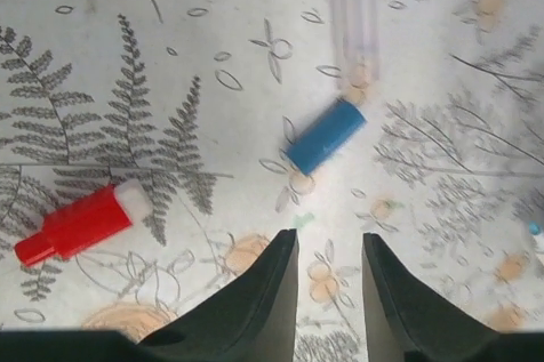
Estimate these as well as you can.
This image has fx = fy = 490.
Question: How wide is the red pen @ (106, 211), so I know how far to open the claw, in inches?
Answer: 0.6 in

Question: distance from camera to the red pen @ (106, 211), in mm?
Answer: 154 mm

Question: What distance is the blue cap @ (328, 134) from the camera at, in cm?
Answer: 17.9 cm

